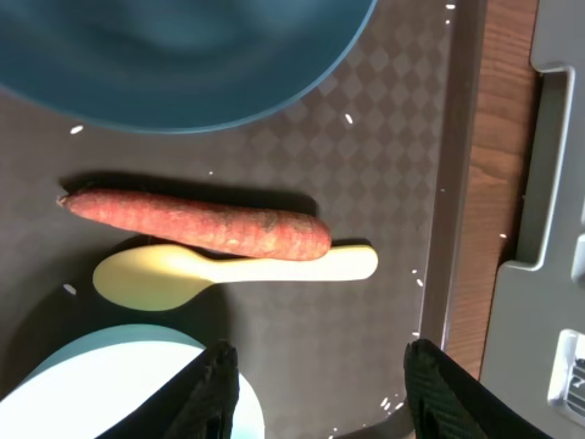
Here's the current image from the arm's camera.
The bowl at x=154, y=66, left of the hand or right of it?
I'm going with left.

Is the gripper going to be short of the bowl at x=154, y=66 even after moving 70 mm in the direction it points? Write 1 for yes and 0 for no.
1

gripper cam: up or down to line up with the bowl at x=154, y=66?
Should be up.

